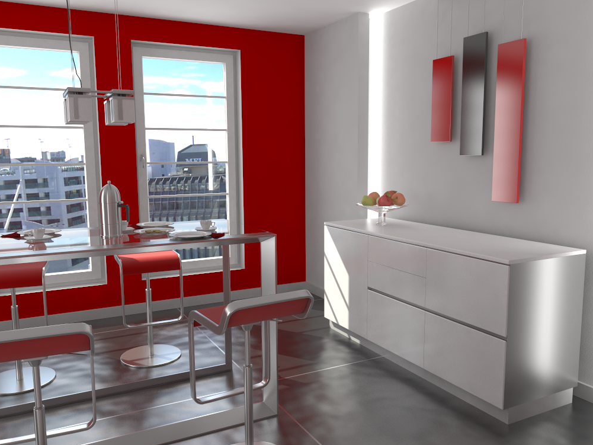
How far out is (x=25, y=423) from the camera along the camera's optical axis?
9.16 feet

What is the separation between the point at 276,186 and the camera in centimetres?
529

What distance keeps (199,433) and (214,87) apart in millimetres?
3329

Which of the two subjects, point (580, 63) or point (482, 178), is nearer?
point (580, 63)

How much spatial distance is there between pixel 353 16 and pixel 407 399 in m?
3.12

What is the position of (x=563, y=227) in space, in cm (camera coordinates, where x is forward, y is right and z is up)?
(310, 157, -3)

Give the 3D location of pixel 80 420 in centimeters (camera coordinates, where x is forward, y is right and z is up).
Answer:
(283, -116, -107)

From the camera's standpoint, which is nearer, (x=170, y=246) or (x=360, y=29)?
(x=170, y=246)

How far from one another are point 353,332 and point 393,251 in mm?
822

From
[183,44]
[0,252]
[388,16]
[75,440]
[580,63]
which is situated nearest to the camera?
[0,252]

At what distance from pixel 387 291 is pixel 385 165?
4.68 ft

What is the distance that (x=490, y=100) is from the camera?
3.51 meters

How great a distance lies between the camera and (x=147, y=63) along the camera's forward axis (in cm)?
470

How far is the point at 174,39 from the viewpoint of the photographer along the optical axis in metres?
4.66

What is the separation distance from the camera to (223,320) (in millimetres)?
2014

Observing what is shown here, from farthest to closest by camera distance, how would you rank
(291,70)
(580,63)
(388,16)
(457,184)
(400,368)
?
(291,70) > (388,16) > (457,184) > (400,368) > (580,63)

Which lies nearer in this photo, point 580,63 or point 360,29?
point 580,63

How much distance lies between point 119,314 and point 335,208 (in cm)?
218

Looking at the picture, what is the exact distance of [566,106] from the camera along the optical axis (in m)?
3.03

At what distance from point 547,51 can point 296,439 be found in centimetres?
261

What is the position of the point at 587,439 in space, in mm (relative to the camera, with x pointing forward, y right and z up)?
(2599, 1439, -1076)

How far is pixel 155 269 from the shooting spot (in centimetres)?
349

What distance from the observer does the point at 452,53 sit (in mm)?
3783
